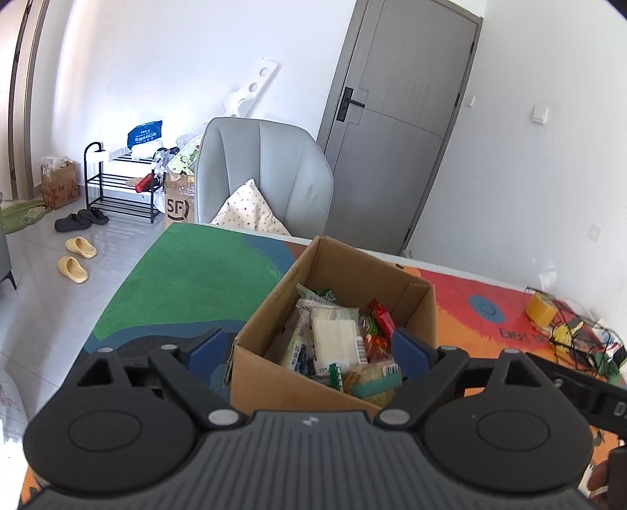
farther item, the point at <332, 185> vs the point at <372, 226>: The point at <372, 226>
closer: the point at <329, 254> or the point at <234, 391>: The point at <234, 391>
distance the point at <332, 185> to the point at <372, 226>: 122.0 cm
distance camera to the point at <212, 301>: 35.6 cm
